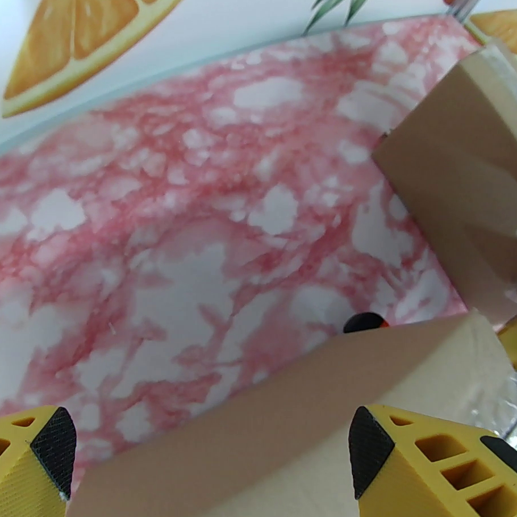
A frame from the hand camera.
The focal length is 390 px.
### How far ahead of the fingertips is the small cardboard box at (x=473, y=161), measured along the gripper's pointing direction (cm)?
18.4 centimeters

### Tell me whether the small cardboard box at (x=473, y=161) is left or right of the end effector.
Right

